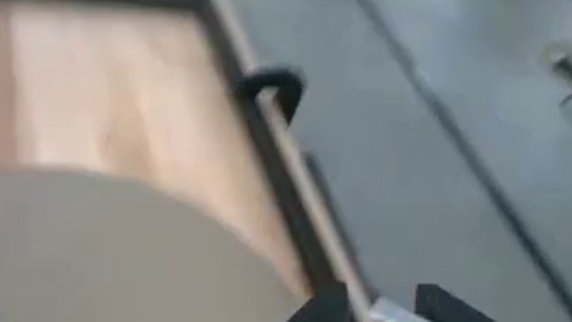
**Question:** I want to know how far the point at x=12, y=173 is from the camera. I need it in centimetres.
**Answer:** Somewhere near 42.9 centimetres.

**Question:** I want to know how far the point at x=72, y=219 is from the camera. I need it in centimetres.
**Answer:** Somewhere near 41.7 centimetres.

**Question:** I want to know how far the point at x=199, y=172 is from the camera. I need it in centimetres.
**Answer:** Somewhere near 48.8 centimetres.

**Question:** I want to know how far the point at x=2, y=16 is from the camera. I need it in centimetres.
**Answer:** Somewhere near 54.9 centimetres.

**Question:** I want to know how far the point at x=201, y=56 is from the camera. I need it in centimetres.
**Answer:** Somewhere near 60.1 centimetres.

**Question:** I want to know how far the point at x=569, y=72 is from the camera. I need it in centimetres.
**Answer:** Somewhere near 277.4 centimetres.

